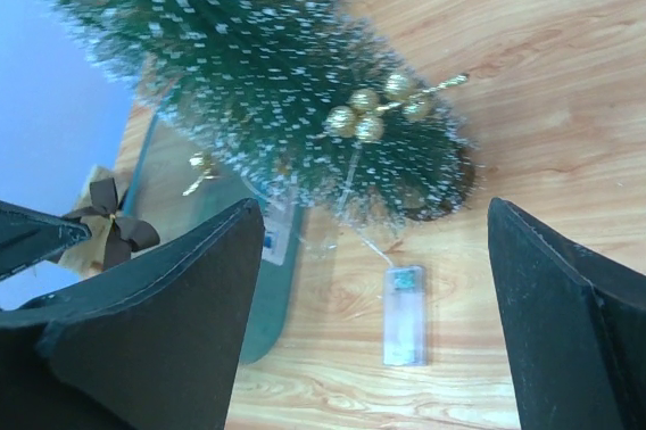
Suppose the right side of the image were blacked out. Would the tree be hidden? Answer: no
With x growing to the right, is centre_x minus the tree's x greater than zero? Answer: yes
